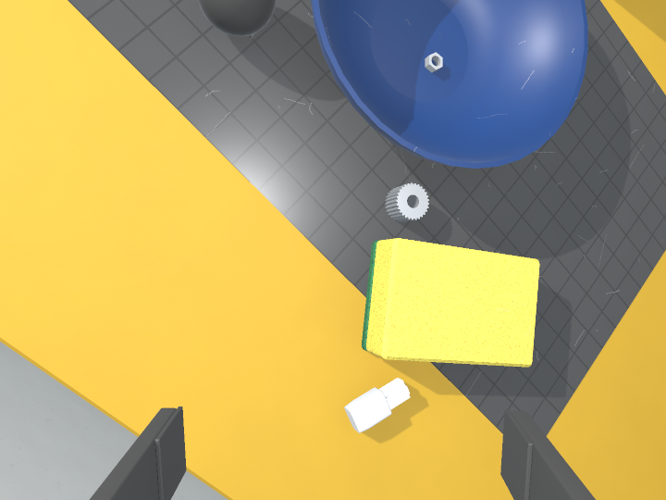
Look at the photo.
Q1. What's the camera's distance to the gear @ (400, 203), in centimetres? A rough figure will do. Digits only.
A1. 26

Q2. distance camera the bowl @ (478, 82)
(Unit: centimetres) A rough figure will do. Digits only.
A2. 30

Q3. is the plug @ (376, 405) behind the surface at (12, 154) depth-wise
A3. yep

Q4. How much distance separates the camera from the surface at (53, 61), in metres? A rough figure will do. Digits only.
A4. 0.22

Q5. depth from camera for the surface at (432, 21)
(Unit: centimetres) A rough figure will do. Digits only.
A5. 29

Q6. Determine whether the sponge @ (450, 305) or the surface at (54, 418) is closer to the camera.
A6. sponge @ (450, 305)

